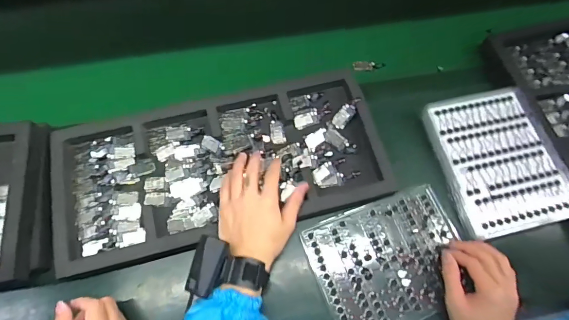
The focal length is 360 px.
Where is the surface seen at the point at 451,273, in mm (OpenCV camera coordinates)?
(227, 155, 487)

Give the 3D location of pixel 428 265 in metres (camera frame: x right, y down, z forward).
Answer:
(0.209, 0.153, 0.519)

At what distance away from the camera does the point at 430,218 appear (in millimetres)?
552

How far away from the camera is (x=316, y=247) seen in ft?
1.710

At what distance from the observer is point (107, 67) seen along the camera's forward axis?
74.9 centimetres

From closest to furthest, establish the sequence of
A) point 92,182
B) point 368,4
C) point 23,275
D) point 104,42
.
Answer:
point 23,275 → point 92,182 → point 104,42 → point 368,4

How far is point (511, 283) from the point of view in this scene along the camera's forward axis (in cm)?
46.4

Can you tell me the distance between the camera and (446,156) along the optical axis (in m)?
0.557

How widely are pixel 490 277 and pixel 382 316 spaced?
0.148 m

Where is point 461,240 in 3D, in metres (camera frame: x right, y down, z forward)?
(0.261, 0.120, 0.528)

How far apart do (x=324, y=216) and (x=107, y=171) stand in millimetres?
331

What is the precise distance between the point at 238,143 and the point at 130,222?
19.6 cm

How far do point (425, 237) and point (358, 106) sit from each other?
227 millimetres

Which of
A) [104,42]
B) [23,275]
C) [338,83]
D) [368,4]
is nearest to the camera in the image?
[23,275]

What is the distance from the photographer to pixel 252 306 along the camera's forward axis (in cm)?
42.3

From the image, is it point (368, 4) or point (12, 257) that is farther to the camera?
point (368, 4)

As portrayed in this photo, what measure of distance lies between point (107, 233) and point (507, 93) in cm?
67.1

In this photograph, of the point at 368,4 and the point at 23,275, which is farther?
the point at 368,4

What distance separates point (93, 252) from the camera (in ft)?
1.620

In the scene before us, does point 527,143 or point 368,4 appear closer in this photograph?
point 527,143

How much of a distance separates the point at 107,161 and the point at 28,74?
326mm

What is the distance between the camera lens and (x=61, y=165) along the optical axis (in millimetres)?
525

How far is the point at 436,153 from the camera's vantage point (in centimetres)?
57.4
